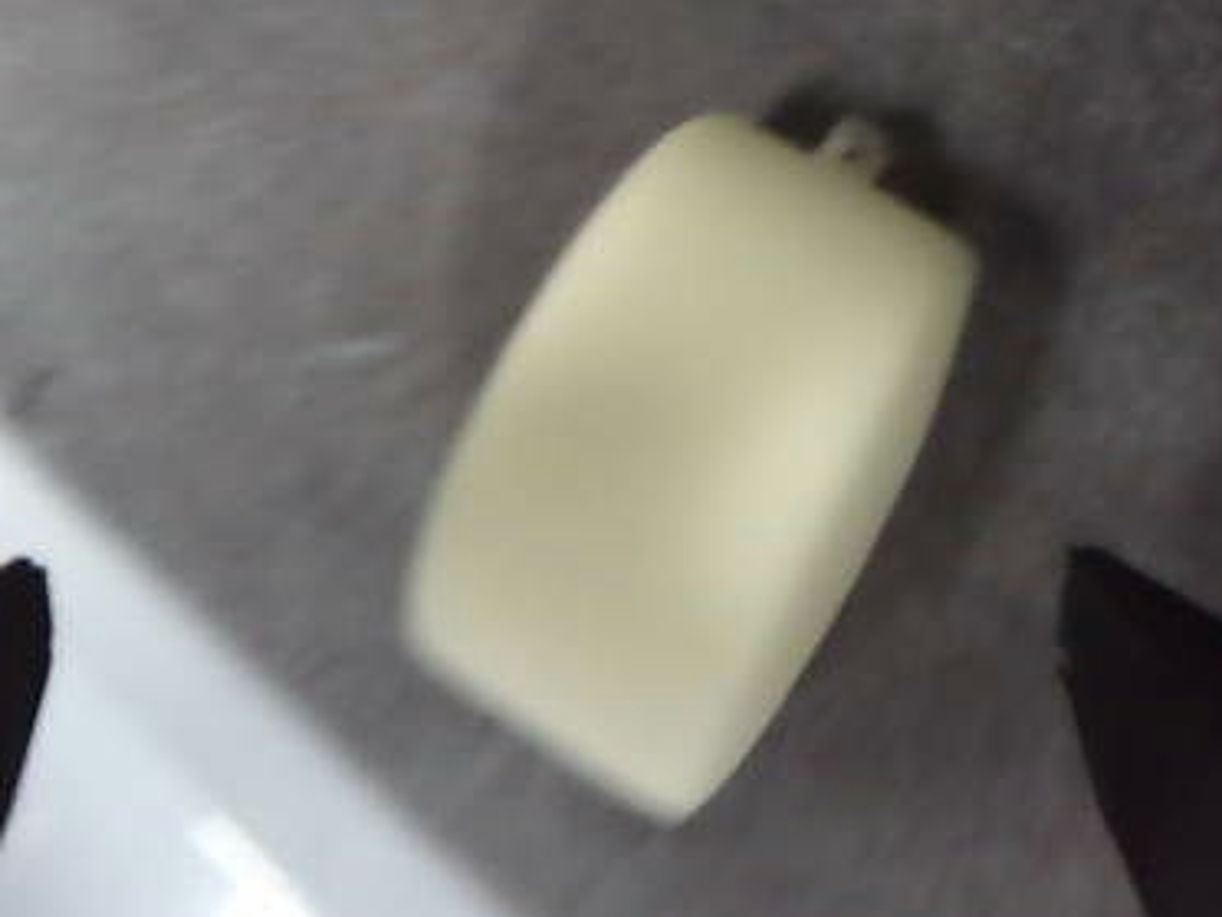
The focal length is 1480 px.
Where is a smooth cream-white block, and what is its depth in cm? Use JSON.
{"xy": [698, 425], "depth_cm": 12.5}
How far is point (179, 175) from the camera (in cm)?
19.0
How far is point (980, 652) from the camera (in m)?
0.155
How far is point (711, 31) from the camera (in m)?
0.164
